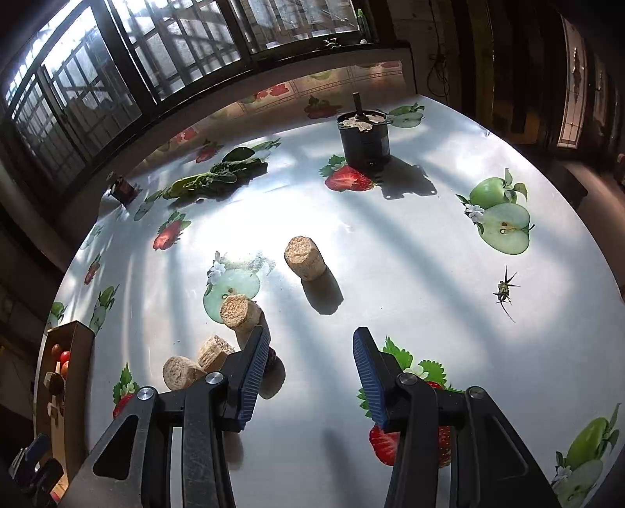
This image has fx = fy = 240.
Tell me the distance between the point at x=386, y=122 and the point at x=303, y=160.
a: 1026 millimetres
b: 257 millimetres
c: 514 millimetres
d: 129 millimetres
d: 129 millimetres

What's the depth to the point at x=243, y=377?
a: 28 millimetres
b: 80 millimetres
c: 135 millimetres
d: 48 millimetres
b: 80 millimetres

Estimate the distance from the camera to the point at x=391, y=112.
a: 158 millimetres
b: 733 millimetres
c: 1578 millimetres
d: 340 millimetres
d: 340 millimetres

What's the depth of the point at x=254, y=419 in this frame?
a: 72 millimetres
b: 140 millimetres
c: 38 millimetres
b: 140 millimetres

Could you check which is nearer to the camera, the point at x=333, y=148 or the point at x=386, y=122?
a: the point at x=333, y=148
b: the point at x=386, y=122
b: the point at x=386, y=122

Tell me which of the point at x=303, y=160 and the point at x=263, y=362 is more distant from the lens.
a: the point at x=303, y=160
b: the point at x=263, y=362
a: the point at x=303, y=160

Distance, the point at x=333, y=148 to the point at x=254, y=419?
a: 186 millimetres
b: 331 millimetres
b: 331 millimetres

